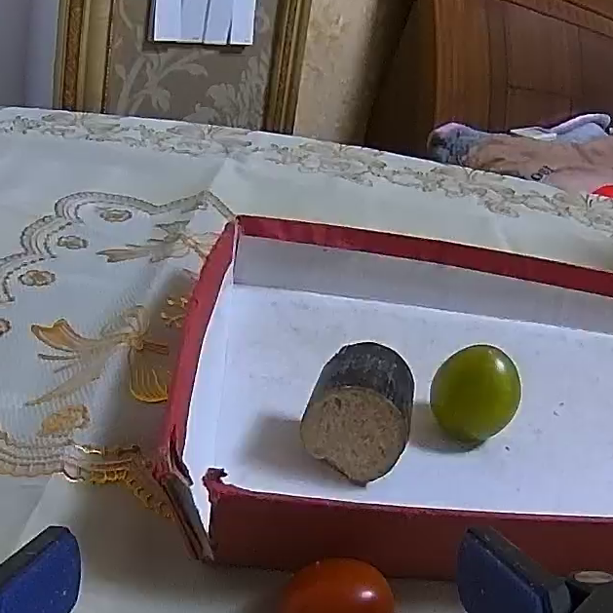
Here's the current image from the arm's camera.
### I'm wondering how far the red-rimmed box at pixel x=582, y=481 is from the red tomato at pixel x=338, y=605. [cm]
13.1 cm

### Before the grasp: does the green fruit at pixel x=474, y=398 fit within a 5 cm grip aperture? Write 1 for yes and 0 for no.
1

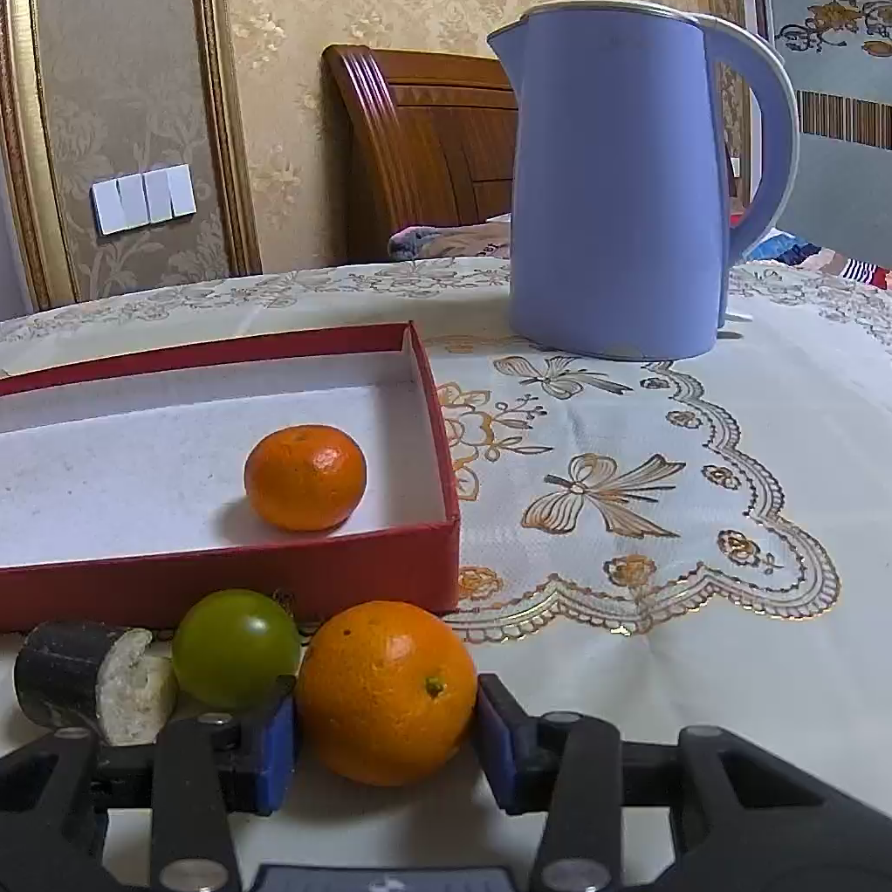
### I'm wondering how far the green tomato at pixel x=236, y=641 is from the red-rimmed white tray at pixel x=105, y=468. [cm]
18.3 cm

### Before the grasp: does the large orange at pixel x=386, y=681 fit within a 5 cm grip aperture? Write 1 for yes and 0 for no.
1

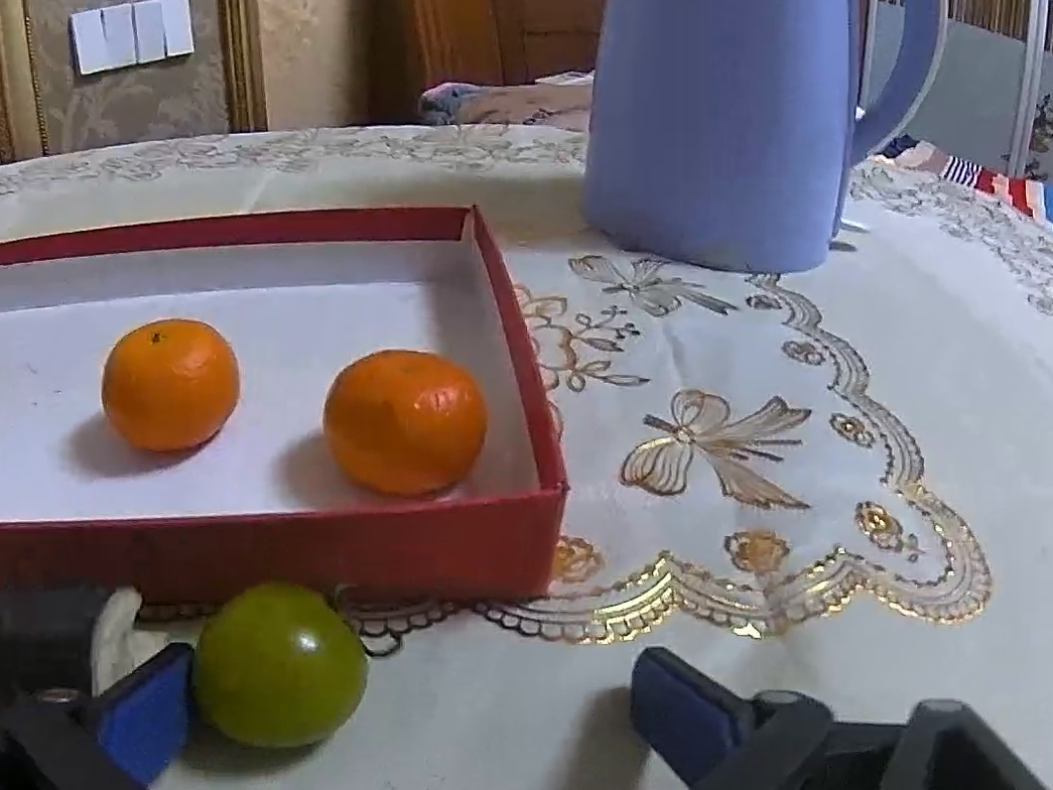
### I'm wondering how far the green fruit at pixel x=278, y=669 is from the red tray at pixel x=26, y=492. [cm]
12.8 cm

